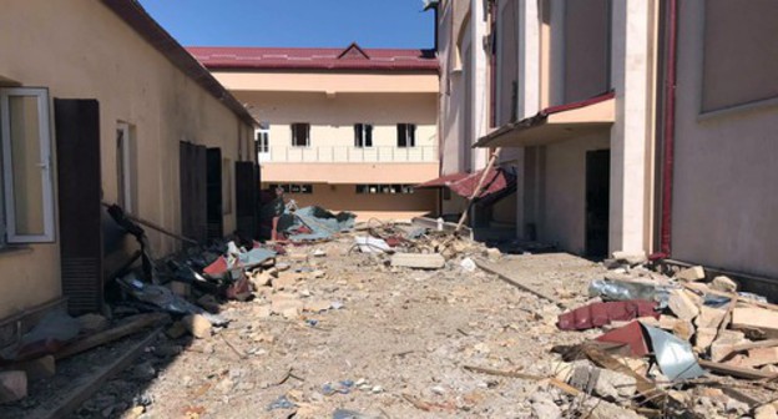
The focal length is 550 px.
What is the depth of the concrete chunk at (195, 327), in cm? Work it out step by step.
Edge pixels: (183, 326), (212, 326)
Real size ~ 31.9 cm
Size in the image = 212 - 183 = 29 px
Depth = focal length * real size / size in the image = 550 * 31.9 / 29 = 605.0 cm
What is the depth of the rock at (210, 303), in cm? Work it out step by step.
Edge pixels: (200, 296), (220, 312)
Real size ~ 35.2 cm
Size in the image = sqrt((220 - 200)**2 + (312 - 296)**2) = 26 px
Depth = focal length * real size / size in the image = 550 * 35.2 / 26 = 744.6 cm
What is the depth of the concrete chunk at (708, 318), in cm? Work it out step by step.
Edge pixels: (695, 324), (724, 306)
Real size ~ 35.7 cm
Size in the image = sqrt((724 - 695)**2 + (324 - 306)**2) = 34 px
Depth = focal length * real size / size in the image = 550 * 35.7 / 34 = 577.5 cm
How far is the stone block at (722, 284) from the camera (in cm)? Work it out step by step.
Edge pixels: (711, 281), (737, 287)
Real size ~ 35.2 cm
Size in the image = sqrt((737 - 711)**2 + (287 - 281)**2) = 27 px
Depth = focal length * real size / size in the image = 550 * 35.2 / 27 = 717.0 cm
